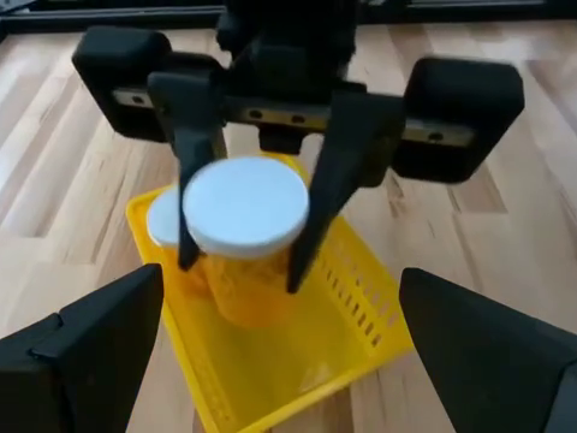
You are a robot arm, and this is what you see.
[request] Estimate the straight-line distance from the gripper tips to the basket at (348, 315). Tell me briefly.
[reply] The basket at (348, 315) lies roughly 14.9 cm from the fingertips.
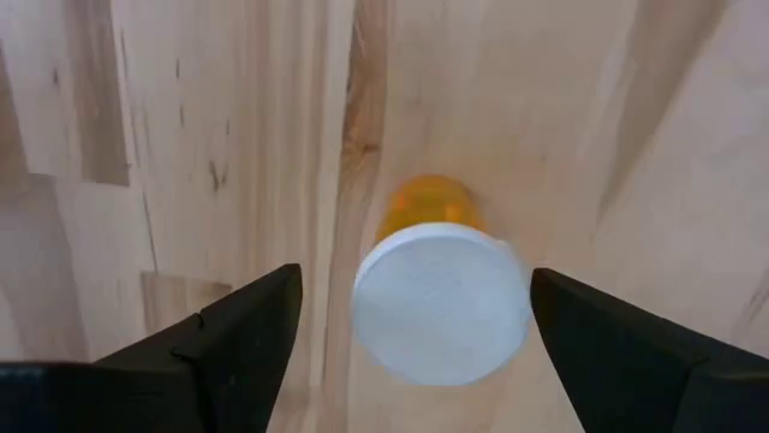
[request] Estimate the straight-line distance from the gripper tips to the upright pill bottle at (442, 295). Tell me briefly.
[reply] The upright pill bottle at (442, 295) lies roughly 1.1 cm from the fingertips.
